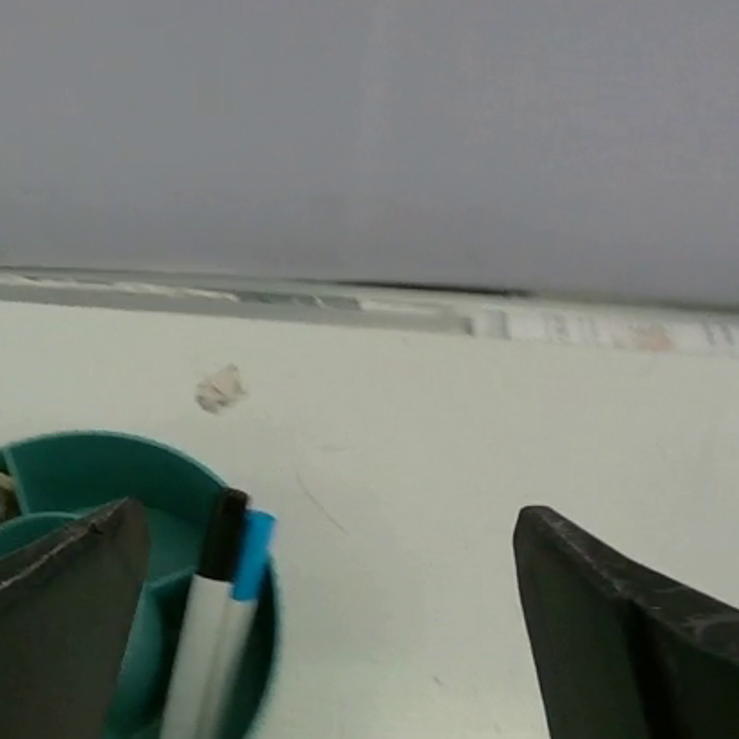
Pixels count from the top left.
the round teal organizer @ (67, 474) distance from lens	11.1 in
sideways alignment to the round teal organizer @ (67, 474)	left 4.3 in
